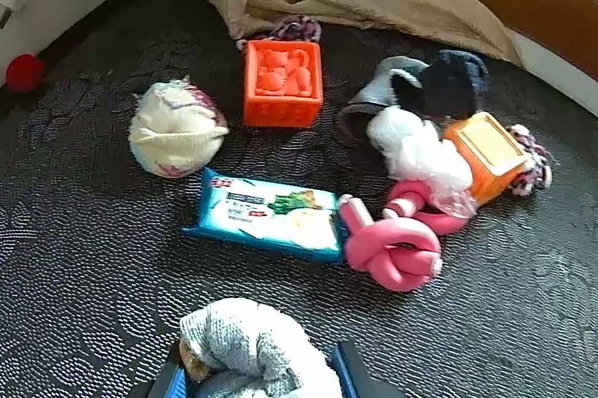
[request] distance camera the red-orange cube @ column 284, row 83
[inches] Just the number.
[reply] 9.9
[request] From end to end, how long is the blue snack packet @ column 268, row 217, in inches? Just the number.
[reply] 3.6
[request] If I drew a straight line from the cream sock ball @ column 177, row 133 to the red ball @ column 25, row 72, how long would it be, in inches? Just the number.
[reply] 8.2
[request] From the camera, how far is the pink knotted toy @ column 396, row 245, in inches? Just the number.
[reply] 8.9
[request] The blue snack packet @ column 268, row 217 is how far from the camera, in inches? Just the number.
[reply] 9.2
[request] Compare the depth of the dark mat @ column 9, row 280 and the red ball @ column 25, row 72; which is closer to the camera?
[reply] dark mat
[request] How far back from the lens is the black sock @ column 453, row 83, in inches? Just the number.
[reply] 9.0
